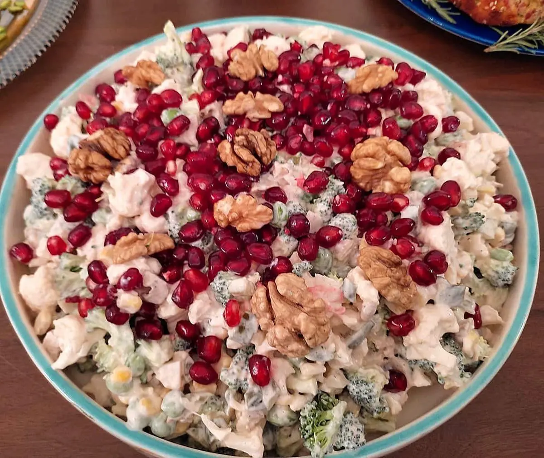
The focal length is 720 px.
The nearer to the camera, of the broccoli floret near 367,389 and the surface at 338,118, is the broccoli floret near 367,389.
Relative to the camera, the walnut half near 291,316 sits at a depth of 26 cm.
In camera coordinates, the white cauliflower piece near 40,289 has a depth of 29 cm.
